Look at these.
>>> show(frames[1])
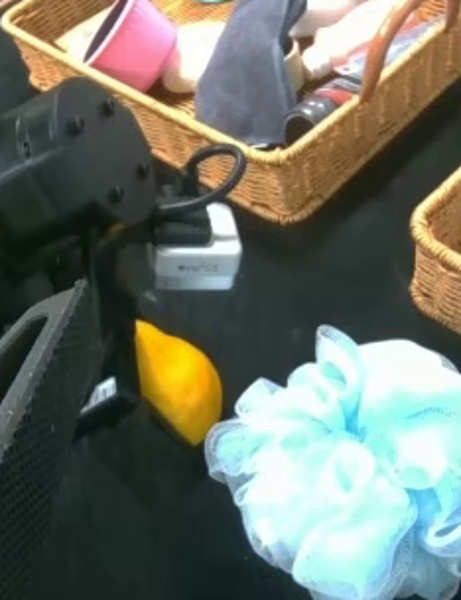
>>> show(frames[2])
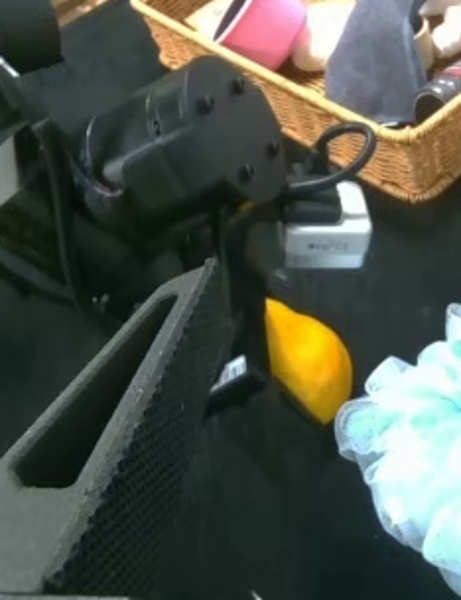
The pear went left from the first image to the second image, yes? No.
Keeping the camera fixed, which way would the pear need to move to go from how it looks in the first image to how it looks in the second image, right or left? Right.
